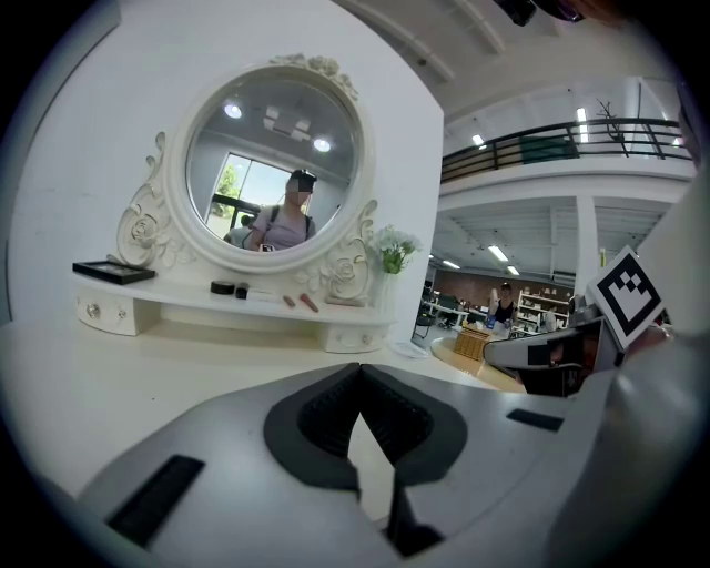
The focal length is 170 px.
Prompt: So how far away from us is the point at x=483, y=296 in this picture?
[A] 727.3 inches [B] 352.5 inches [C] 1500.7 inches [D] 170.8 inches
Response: [D] 170.8 inches

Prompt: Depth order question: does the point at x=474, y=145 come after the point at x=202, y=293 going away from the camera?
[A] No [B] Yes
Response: [B] Yes

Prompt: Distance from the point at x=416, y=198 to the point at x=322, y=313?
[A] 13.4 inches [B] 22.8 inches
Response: [B] 22.8 inches

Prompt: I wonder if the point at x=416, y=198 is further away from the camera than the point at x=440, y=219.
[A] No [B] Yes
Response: [A] No

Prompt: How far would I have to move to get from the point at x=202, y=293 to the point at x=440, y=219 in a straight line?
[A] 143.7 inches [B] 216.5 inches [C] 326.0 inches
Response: [A] 143.7 inches

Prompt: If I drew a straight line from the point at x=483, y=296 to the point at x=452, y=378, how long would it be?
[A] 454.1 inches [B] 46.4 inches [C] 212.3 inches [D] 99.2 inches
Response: [C] 212.3 inches

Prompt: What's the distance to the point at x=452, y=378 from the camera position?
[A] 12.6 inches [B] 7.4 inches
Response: [A] 12.6 inches

